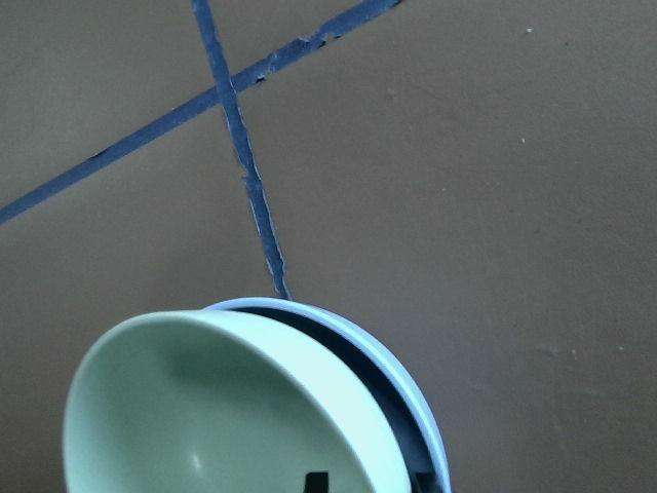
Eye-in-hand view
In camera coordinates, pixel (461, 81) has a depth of 20.3 centimetres.
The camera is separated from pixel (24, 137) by 31.3 centimetres.
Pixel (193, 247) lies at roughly 25.9 centimetres from the camera.
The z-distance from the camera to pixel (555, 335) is 18.9 centimetres.
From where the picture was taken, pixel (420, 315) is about 21.1 centimetres away.
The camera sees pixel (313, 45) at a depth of 23.0 centimetres.
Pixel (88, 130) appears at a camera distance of 29.0 centimetres.
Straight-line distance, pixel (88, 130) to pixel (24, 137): 6.0 centimetres.
